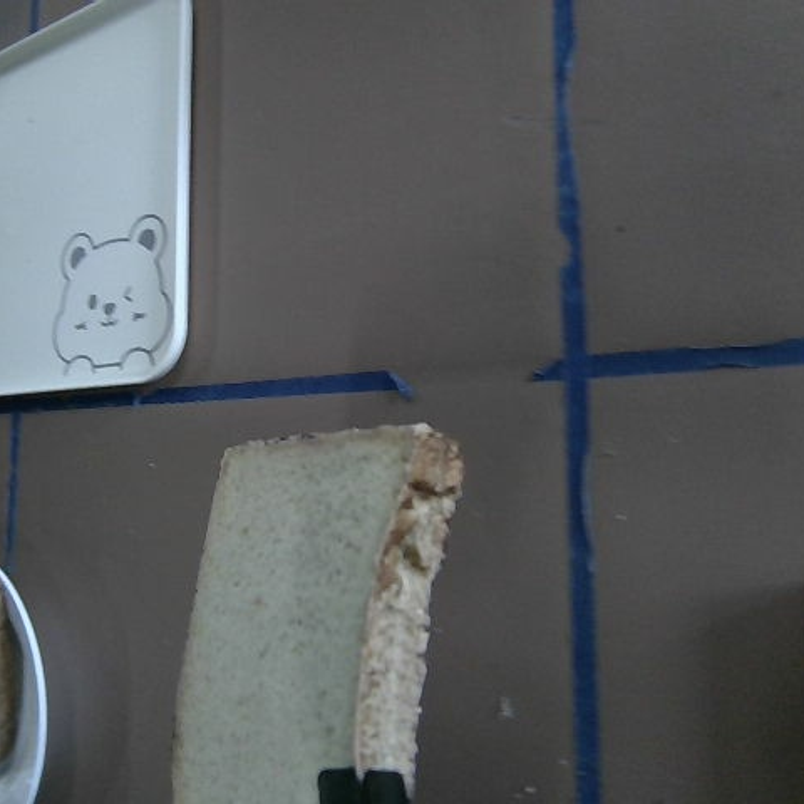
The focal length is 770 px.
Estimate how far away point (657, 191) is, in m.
0.325
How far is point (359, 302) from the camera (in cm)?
40.3
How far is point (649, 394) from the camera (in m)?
0.319
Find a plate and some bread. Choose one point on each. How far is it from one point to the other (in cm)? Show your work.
Plate: pixel (29, 238), depth ≈ 57.7 cm
Bread: pixel (304, 657), depth ≈ 15.5 cm
Gap across the image ≈ 26.3 cm
Depth gap = 57.7 - 15.5 = 42.2 cm
Total distance = √(gap across the image² + depth gap²) = √(26.3² + 42.2²) = 49.7 cm
